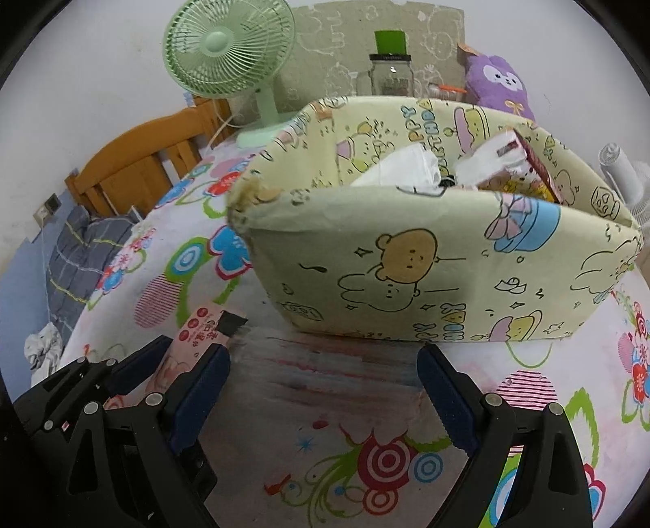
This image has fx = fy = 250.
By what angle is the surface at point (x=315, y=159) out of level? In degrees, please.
83 deg
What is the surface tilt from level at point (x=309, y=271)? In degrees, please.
88 deg
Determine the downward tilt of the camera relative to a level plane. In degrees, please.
47 deg
